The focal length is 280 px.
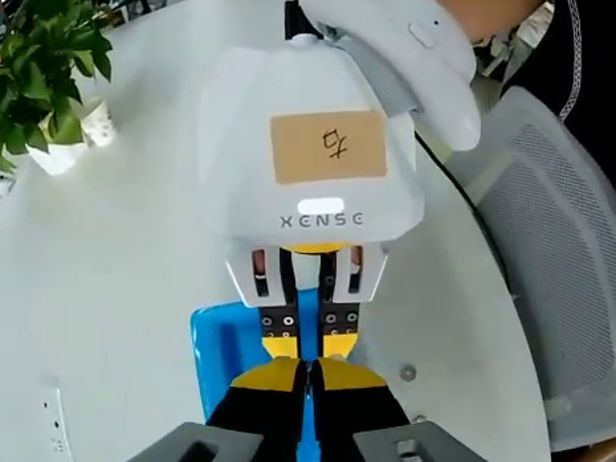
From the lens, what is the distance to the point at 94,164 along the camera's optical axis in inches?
14.90

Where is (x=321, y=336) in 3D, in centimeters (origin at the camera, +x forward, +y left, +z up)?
(15.8, -0.8, -6.3)

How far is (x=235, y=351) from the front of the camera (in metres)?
0.241

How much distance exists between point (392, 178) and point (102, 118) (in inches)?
20.24

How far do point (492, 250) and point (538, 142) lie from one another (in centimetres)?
15.0

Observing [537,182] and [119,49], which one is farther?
[119,49]

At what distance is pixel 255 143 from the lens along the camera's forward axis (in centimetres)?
5.9

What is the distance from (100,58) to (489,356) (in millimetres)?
705

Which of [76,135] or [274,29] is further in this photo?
[274,29]

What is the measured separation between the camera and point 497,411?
0.197 meters

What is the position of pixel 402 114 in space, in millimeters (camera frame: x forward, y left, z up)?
(65, -24, 30)

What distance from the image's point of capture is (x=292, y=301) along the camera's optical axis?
0.497 ft

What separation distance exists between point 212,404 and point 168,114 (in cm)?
45.7

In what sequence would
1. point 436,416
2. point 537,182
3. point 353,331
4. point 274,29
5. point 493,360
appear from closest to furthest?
1. point 353,331
2. point 436,416
3. point 493,360
4. point 537,182
5. point 274,29

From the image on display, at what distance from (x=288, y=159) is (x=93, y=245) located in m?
0.380

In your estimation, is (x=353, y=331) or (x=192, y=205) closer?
(x=353, y=331)

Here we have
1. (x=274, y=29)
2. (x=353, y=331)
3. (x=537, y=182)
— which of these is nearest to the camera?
(x=353, y=331)

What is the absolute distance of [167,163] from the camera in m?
0.365

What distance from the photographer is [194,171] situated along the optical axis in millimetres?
354

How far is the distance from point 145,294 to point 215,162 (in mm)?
278

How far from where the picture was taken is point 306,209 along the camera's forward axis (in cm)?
6.0

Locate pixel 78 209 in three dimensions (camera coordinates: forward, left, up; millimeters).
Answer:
(332, 362, 34)

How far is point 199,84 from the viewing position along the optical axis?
0.470 m
